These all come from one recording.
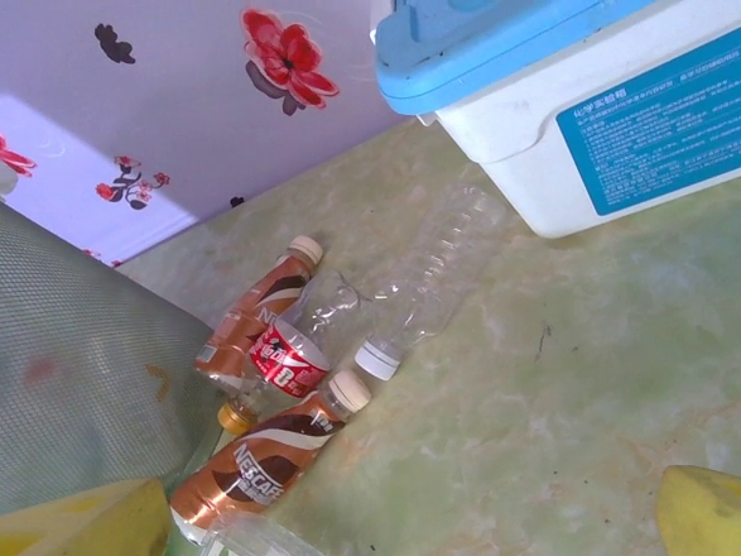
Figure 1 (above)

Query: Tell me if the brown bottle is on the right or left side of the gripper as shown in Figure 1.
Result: left
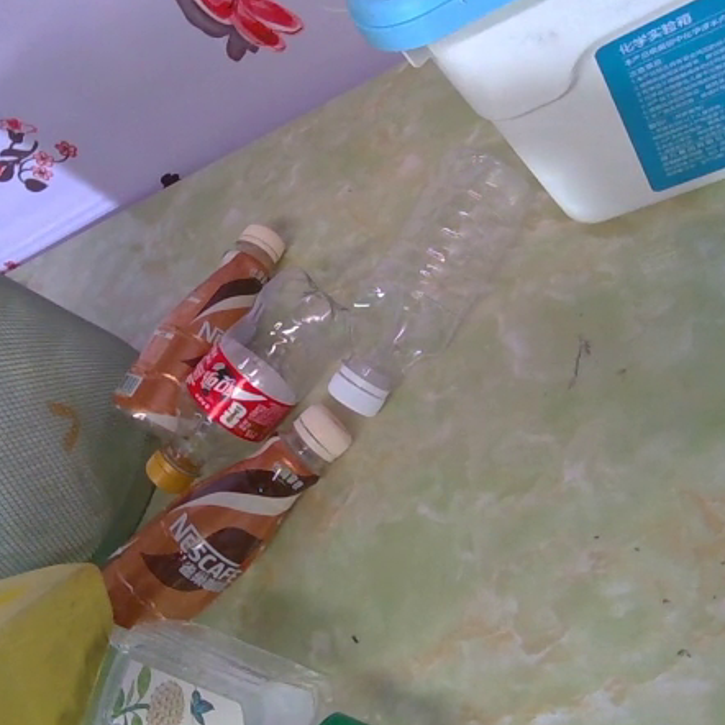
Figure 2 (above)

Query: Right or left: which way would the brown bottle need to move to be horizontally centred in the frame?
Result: right
